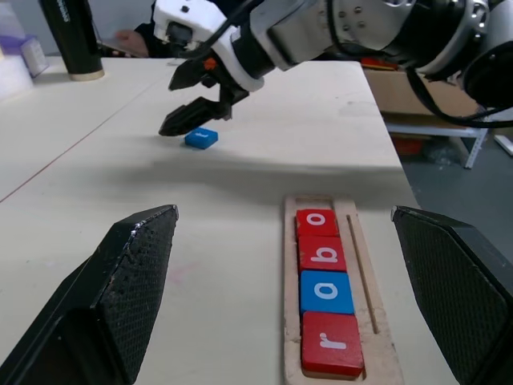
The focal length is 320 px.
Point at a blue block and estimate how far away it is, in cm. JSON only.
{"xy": [325, 289], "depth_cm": 19.9}
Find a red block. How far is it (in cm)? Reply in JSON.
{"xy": [330, 341], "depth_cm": 17.0}
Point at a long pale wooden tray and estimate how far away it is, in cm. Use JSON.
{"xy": [381, 370], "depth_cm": 16.3}
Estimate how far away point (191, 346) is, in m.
0.18
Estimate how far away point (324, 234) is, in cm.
24.0
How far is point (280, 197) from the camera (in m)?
0.30
